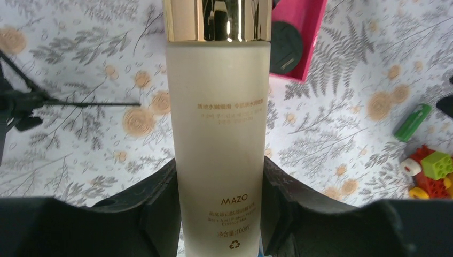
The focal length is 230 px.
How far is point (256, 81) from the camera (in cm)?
8.9
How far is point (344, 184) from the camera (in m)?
0.388
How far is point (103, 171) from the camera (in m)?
0.307
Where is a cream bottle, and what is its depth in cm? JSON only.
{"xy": [217, 29], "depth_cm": 7.9}
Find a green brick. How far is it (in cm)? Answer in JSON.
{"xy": [436, 163], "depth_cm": 35.5}
